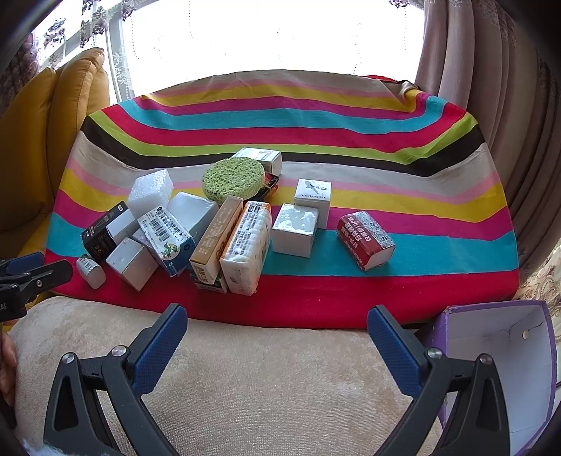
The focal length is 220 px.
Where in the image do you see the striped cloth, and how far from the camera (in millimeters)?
(280, 119), 454 millimeters

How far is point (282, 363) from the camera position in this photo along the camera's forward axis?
14.6cm

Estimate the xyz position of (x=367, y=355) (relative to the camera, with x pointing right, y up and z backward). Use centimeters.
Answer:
(7.0, -8.7, -14.0)

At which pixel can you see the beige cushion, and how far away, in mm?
(245,378), 137 mm

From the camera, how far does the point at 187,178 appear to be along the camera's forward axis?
34.4 cm

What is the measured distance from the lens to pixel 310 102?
18.18 inches

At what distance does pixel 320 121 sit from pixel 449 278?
427 millimetres

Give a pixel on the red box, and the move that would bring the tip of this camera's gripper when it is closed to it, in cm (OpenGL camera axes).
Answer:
(366,240), offset (8.8, 3.8, -7.0)

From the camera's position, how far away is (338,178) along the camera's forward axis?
0.325m

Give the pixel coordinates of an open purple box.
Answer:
[501,367]

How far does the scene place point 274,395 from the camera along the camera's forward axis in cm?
12.4

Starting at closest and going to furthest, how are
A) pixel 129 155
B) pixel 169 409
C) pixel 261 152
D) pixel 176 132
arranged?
pixel 169 409, pixel 261 152, pixel 129 155, pixel 176 132

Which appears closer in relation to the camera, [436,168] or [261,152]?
[261,152]

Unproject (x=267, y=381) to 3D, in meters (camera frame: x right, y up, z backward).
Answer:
(-0.007, -0.102, -0.134)

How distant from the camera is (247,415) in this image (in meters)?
0.111

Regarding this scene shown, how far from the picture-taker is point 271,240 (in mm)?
234

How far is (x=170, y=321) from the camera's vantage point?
90 mm

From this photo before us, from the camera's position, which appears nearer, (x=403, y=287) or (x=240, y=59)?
(x=403, y=287)

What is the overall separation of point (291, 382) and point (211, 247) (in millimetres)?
118

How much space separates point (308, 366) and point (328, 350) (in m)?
0.020

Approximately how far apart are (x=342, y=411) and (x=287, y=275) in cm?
13.5
